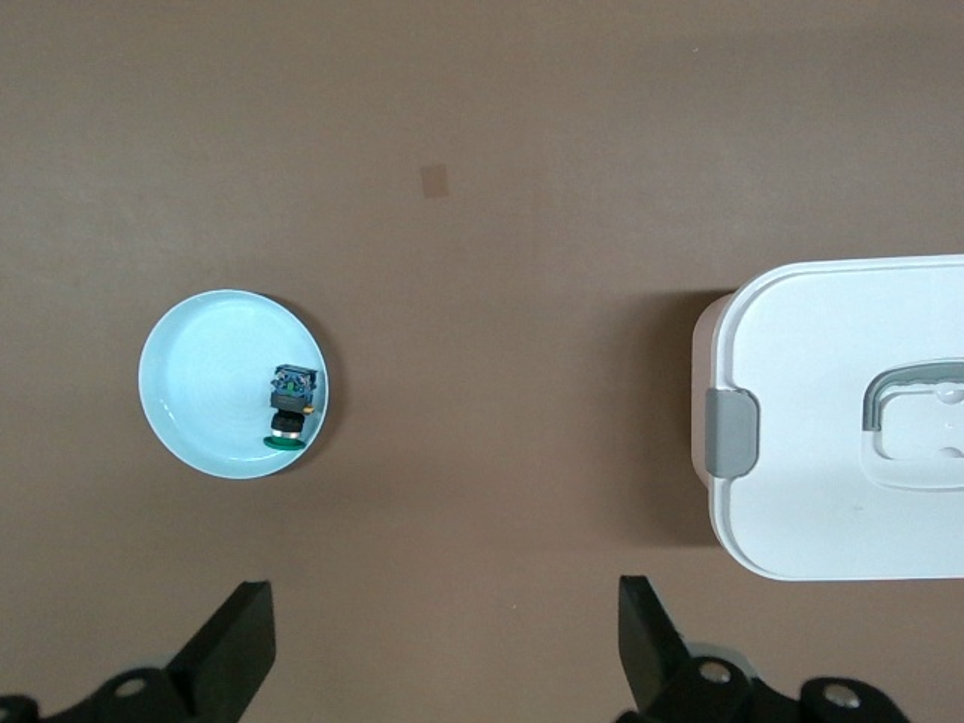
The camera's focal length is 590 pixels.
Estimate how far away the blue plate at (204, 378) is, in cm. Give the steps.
Physical span ≈ 18.5 cm
Opposite edges: (137, 379), (327, 390)
Apparent span = √((327 - 137)² + (390 - 379)²) = 190 px
Distance = focal length · physical span / apparent span = 590 · 18.5 / 190 = 57.4 cm
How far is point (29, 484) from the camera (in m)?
0.597
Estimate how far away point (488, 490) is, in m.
0.586
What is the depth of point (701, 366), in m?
0.483
